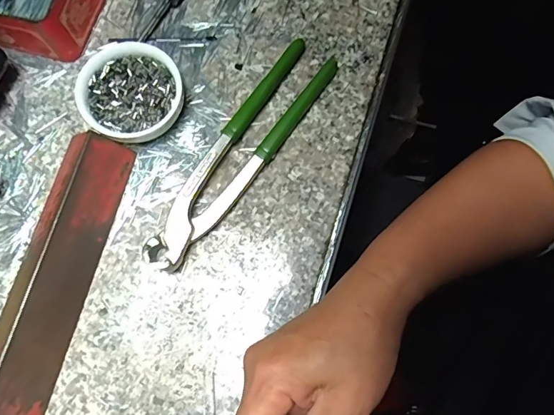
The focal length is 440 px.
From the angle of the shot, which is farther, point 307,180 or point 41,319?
point 307,180

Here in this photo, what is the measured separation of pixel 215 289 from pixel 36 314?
11.0 centimetres

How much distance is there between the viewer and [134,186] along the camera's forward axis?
0.322 m

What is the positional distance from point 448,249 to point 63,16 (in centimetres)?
31.1

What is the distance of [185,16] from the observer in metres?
0.362

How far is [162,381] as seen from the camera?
0.945 ft

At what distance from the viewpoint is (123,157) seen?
321mm

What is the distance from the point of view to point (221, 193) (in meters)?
0.319

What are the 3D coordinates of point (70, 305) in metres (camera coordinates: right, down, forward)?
(-0.135, 0.064, 0.294)

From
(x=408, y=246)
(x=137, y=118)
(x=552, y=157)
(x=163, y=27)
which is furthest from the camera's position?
(x=163, y=27)

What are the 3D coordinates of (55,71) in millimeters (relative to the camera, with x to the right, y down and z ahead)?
(-172, -106, 350)

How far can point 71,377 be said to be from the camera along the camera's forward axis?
29.0cm

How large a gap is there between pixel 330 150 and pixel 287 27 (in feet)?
0.368

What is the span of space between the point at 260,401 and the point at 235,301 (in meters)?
0.094

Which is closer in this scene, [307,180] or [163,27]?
[307,180]

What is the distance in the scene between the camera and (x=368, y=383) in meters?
0.218

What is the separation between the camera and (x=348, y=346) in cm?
22.1

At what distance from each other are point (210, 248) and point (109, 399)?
114 millimetres

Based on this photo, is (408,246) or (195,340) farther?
(195,340)

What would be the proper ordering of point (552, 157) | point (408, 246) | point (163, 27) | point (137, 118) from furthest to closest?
point (163, 27), point (137, 118), point (552, 157), point (408, 246)

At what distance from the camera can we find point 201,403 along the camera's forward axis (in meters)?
0.284

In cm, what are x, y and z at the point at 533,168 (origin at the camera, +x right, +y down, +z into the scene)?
(17.1, -2.6, 28.9)

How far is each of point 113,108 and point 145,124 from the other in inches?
1.11
